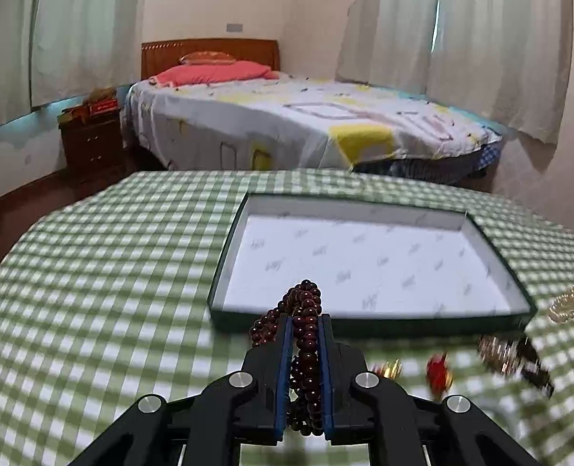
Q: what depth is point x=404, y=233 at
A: 39.0 cm
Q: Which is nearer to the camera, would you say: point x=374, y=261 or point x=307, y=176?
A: point x=374, y=261
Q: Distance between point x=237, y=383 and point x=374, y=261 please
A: 28.3 cm
